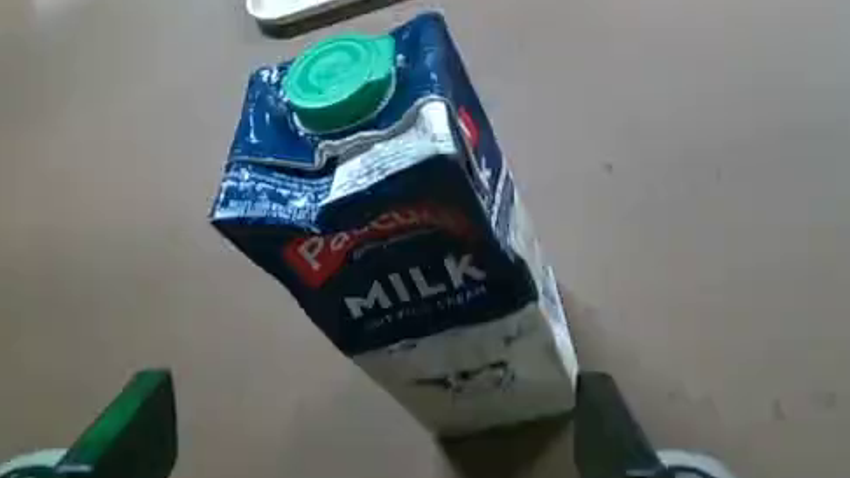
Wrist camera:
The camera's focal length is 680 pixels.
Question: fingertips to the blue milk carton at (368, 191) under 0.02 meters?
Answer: no

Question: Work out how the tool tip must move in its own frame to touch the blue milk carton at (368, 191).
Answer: 0.004 meters to the left, 0.041 meters up and 0.015 meters forward

